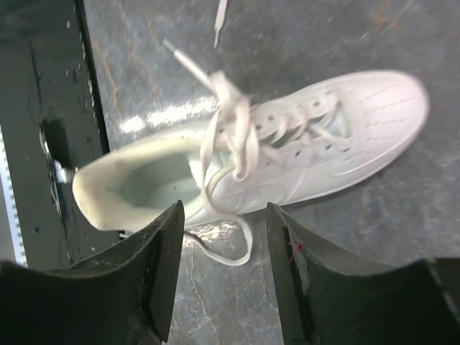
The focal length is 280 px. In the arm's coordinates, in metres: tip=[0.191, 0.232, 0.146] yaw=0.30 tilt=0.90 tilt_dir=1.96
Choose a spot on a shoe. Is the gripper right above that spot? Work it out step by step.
Shoe: at (307, 144)
Going straight down, the gripper lands at: (232, 204)
Offset right in the image ≈ 0.053 m
Offset up in the image ≈ 0.043 m
Image right, in the arm's axes = (cos(yaw), sin(yaw)) = (cos(0.30), sin(0.30)) = (0.955, 0.296)
Image up, in the arm's axes = (-sin(yaw), cos(yaw)) = (-0.296, 0.955)
Move = offset right × image right + offset up × image up = 0.053 × (0.955, 0.296) + 0.043 × (-0.296, 0.955) = (0.038, 0.057) m
Target = tip + move = (0.191, 0.232) + (0.038, 0.057) = (0.229, 0.289) m
Length of the move = √(0.038² + 0.057²) = 0.069 m
Lined up (within 0.02 m)? 0.069 ≥ 0.02, so no
